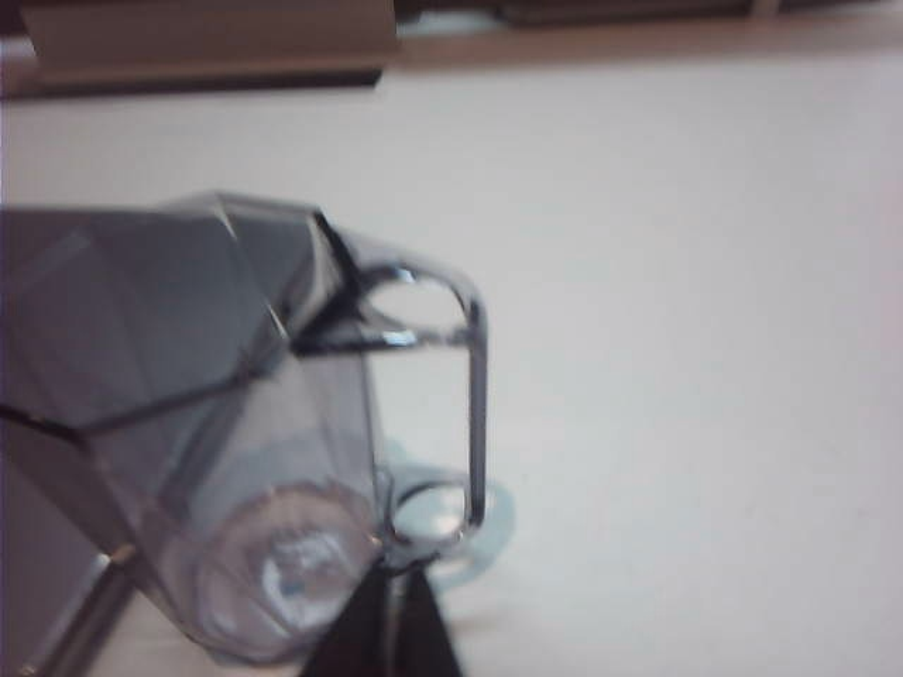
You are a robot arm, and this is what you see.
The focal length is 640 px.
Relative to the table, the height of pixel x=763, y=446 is 0.0 cm.
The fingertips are 9.0 cm off the table.
